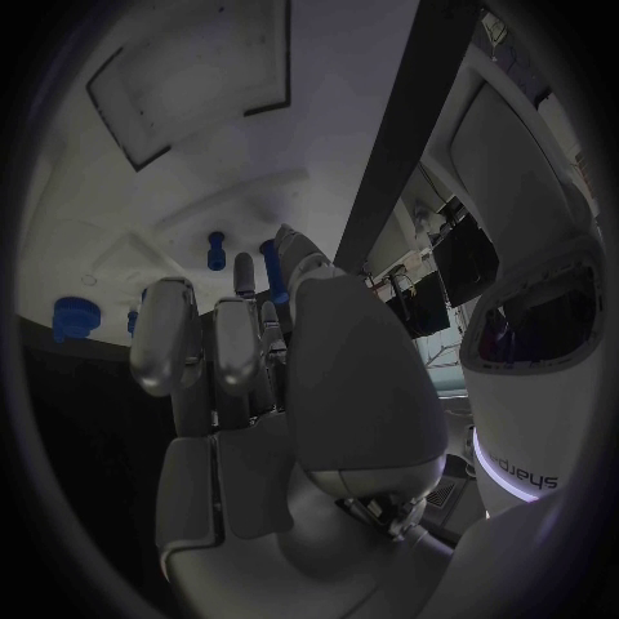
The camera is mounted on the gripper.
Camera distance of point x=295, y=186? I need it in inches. 4.1 in.
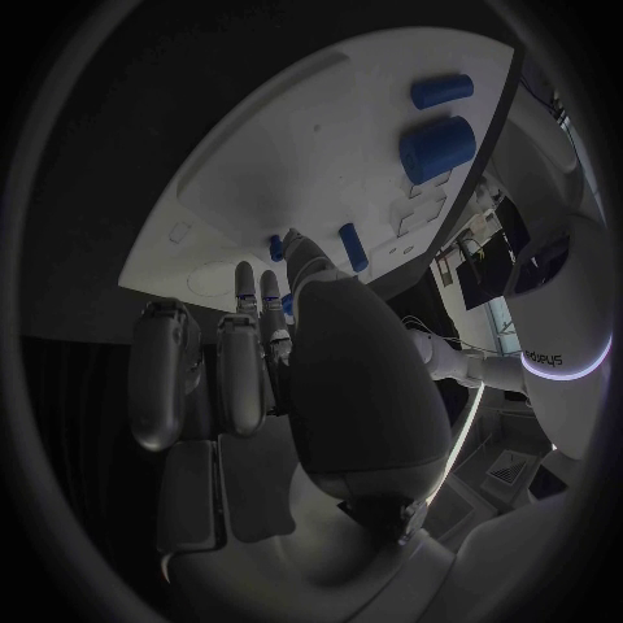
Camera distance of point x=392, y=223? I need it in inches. 7.6 in.
